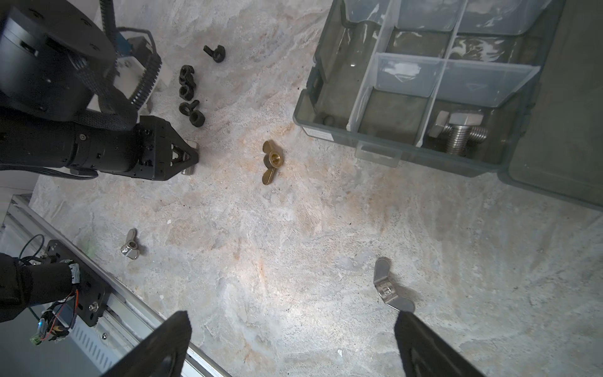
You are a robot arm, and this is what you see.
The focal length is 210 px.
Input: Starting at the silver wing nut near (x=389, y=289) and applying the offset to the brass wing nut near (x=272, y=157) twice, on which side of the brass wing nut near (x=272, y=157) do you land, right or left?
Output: Left
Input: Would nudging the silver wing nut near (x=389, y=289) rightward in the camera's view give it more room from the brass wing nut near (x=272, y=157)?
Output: Yes
